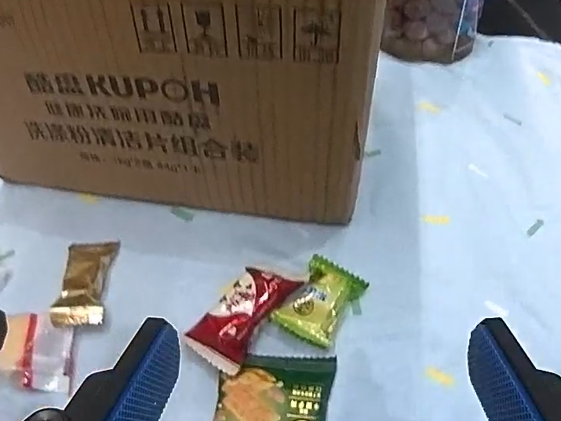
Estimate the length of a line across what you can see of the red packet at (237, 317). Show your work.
Actual size ~ 5.0 cm
Edges: (205, 357), (274, 273)
Apparent size = sqrt((274 - 205)**2 + (357 - 273)**2) = 109 px
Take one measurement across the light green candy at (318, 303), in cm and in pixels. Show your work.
Actual size ~ 4.1 cm
Edges: (297, 338), (341, 267)
Apparent size = sqrt((341 - 297)**2 + (338 - 267)**2) = 84 px
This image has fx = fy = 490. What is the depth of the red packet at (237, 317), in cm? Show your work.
Distance from the camera = focal length * actual size / apparent size = 490 * 5.0 / 109 = 22.5 cm
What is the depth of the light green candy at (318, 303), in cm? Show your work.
Distance from the camera = focal length * actual size / apparent size = 490 * 4.1 / 84 = 23.9 cm
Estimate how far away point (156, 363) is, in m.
0.102
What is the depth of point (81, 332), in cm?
21.6
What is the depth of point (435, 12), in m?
0.339
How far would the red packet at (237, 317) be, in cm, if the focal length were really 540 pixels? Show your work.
Distance from the camera = focal length * actual size / apparent size = 540 * 5.0 / 109 = 24.8 cm
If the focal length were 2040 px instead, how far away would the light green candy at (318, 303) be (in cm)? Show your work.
Distance from the camera = focal length * actual size / apparent size = 2040 * 4.1 / 84 = 99.6 cm
